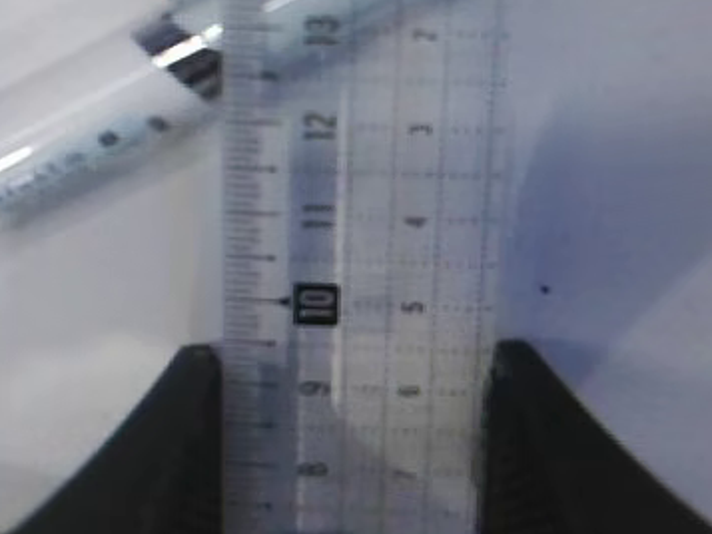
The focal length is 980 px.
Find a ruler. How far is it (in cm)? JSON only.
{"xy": [363, 150], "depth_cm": 10.7}
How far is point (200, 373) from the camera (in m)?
0.107
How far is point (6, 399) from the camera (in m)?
0.123
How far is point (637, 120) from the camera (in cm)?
11.2
